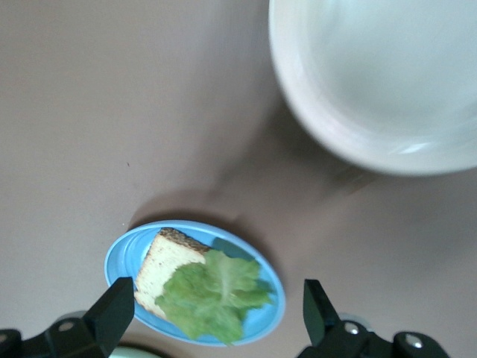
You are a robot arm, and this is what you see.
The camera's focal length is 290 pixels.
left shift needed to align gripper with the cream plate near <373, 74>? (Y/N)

N.

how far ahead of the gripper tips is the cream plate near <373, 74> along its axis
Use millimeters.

About 42 millimeters.

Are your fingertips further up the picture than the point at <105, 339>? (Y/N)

Y.

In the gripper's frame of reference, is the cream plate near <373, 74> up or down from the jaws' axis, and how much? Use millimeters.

Up: 127 millimeters.

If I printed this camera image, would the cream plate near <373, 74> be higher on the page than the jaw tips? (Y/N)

Y.

